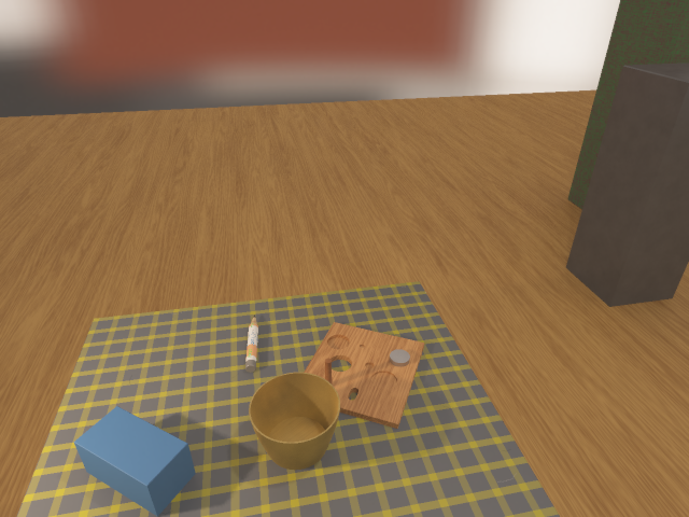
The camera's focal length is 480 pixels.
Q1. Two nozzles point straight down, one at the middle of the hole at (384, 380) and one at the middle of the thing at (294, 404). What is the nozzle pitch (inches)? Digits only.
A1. 5.7

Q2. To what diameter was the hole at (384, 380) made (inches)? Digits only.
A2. 1.4

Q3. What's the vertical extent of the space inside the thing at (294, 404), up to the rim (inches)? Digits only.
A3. 2.4

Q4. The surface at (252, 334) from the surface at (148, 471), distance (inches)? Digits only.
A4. 10.5

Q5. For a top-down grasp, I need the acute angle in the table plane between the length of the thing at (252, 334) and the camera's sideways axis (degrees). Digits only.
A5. 83

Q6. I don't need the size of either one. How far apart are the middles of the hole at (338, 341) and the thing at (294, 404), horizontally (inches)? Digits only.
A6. 7.1

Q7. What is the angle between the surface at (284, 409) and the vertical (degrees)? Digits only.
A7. 16

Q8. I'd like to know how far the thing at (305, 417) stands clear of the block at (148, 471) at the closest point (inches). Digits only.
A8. 2.7

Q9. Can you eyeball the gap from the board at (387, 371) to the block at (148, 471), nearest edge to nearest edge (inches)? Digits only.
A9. 5.8

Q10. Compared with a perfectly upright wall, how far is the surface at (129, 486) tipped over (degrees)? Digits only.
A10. 0

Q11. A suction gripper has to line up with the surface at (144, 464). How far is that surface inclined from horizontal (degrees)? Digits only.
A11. 0

